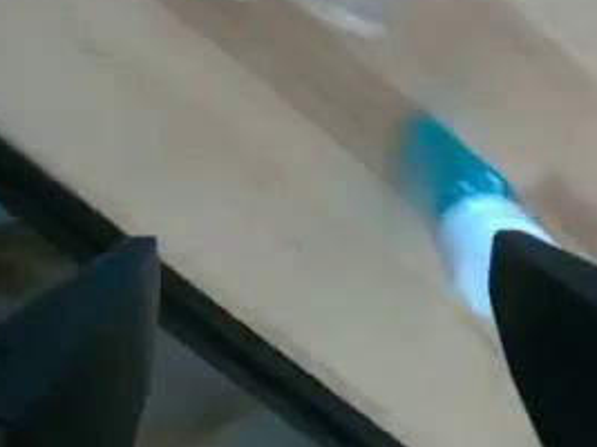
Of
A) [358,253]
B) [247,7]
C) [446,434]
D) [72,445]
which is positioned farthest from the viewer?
[446,434]

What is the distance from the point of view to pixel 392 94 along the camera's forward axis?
0.234m

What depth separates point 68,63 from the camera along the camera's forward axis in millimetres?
230

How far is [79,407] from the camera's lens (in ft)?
0.236

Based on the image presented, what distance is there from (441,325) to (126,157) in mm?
125

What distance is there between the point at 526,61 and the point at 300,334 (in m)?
0.121

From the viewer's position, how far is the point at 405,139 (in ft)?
0.787

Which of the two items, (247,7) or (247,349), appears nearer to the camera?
(247,7)

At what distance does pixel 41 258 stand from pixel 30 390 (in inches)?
8.00

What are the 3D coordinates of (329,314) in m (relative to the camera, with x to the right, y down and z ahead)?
(0.011, 0.031, 0.262)

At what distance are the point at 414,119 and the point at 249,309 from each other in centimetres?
8.9

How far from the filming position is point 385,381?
27.2 cm

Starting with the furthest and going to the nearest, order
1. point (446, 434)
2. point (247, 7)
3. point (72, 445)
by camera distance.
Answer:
point (446, 434) > point (247, 7) > point (72, 445)

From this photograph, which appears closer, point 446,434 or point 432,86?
point 432,86

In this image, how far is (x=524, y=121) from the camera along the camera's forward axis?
9.37 inches

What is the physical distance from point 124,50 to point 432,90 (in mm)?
101

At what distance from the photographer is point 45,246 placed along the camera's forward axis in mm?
252

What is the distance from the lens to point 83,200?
0.246 metres

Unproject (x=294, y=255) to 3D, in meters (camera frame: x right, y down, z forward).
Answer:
(-0.002, 0.011, 0.254)

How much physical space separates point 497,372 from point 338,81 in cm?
12.1

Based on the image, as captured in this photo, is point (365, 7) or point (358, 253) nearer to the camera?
point (365, 7)

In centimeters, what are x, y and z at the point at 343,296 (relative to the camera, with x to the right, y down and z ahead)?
(1.5, 2.5, 26.0)

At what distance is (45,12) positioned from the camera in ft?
0.733
